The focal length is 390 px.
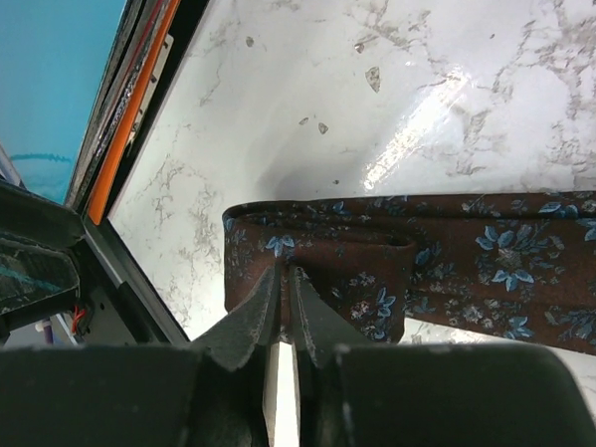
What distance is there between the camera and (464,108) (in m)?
0.16

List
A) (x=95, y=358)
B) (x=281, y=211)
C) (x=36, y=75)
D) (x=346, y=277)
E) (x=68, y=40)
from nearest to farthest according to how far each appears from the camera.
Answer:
1. (x=95, y=358)
2. (x=346, y=277)
3. (x=281, y=211)
4. (x=68, y=40)
5. (x=36, y=75)

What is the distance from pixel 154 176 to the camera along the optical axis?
0.881 ft

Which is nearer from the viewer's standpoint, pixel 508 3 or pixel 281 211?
pixel 508 3

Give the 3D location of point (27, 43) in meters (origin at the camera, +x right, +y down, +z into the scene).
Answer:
(-0.181, -0.120, 0.253)

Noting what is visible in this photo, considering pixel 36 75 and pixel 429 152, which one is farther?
pixel 36 75

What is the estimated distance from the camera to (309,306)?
0.10m

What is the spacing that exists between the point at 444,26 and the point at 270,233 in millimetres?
109

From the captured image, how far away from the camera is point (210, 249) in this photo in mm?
253

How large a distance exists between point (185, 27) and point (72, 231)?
13.9 cm

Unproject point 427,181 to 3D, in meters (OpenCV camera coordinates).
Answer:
(0.057, -0.018, 0.172)

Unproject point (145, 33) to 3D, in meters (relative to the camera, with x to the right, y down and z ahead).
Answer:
(-0.082, -0.103, 0.206)

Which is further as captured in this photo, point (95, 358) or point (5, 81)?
point (5, 81)

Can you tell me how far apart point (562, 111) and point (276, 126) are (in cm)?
12.7

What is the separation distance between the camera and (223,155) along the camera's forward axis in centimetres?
23.1

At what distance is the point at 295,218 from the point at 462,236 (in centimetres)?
7.5

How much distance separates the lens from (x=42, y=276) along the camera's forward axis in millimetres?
117

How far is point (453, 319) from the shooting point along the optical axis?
0.17m

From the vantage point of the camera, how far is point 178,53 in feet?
0.76

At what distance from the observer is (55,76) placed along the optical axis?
242 millimetres

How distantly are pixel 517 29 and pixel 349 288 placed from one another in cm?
11.4

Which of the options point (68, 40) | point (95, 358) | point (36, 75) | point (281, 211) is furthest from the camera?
point (36, 75)

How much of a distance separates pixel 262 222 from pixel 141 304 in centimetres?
18.4
